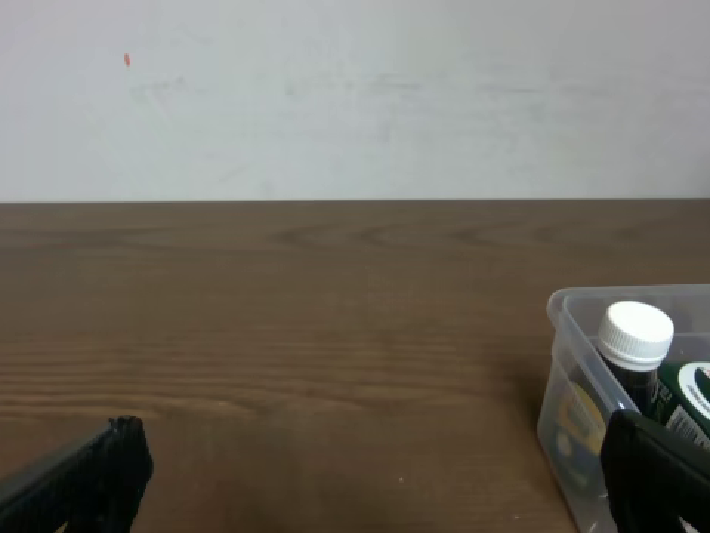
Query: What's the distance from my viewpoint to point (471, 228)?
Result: About 22.1 in.
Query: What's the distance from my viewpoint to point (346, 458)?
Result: About 11.4 in.
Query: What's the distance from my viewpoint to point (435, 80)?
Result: About 21.7 in.
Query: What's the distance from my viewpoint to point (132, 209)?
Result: About 23.3 in.
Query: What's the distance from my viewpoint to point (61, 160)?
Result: About 22.7 in.
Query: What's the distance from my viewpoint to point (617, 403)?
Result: About 7.9 in.
